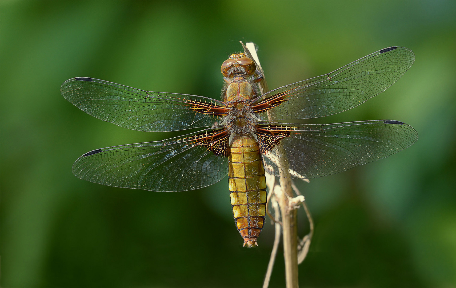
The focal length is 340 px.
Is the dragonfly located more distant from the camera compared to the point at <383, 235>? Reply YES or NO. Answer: NO
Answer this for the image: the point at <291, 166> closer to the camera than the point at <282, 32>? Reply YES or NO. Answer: YES
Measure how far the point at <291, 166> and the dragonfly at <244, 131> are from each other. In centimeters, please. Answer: 1.2 cm
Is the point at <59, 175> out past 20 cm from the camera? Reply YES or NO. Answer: NO
